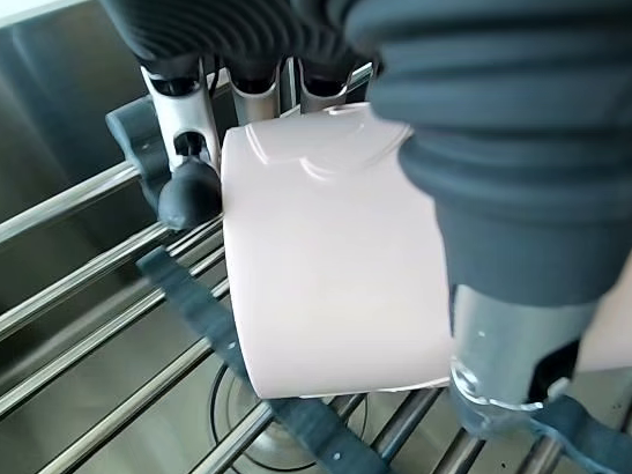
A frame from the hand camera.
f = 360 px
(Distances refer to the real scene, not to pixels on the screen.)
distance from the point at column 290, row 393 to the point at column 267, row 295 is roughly 1.2 inches
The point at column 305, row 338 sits 3.3 inches from the camera.
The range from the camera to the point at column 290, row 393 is 3.7 inches.
